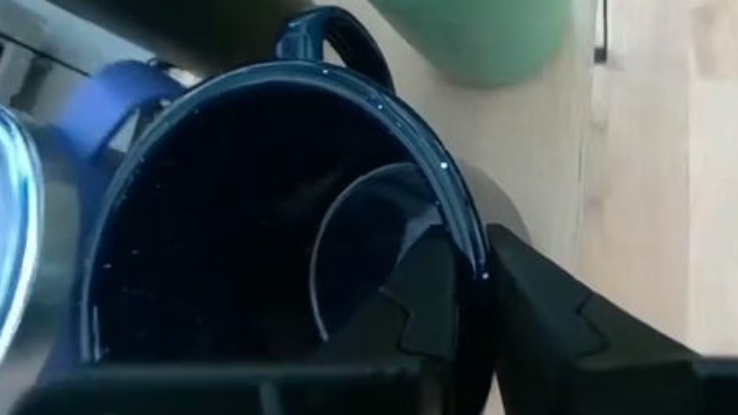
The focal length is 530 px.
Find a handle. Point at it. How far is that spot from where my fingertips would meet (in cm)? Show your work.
Where the fingertips would meet: pixel (469, 254), depth ≈ 11.0 cm
Handle: pixel (127, 89), depth ≈ 15.1 cm
Ahead = object depth − fingertip depth = 15.1 − 11.0 = 4.1 cm
Right of the fingertips ≈ -9.4 cm
Down from the fingertips ≈ -4.0 cm
Straight-line distance = √(ahead² + right² + down²) = √(4.1² + (-9.4)² + (-4.0)²) = 11.0 cm
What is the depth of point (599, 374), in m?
0.051
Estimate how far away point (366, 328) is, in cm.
6.4
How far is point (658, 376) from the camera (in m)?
0.041
